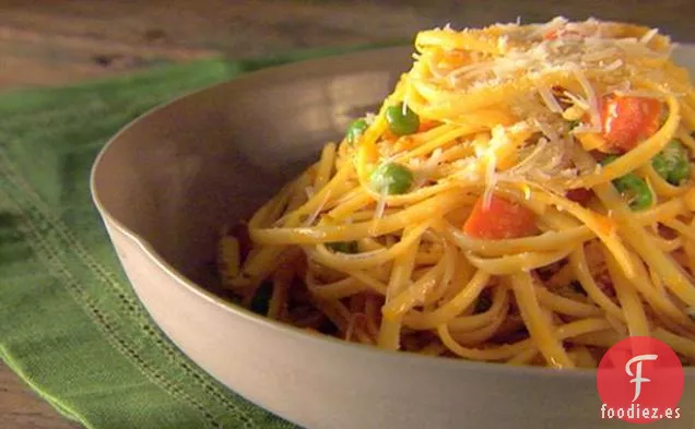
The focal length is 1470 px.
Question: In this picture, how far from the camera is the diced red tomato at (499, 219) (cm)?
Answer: Depth: 36.2 centimetres.

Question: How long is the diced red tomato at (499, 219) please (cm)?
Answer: 1.7 centimetres or so.

